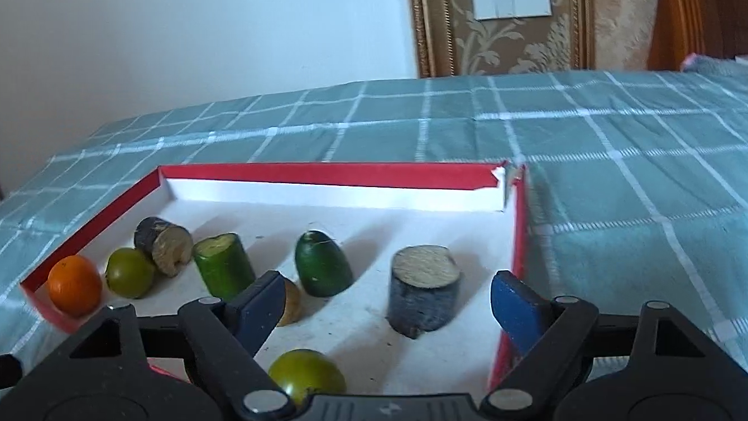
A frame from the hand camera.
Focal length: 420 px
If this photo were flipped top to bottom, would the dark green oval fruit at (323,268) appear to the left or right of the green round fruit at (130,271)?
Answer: right
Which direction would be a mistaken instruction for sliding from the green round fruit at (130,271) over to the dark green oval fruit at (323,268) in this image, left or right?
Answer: left
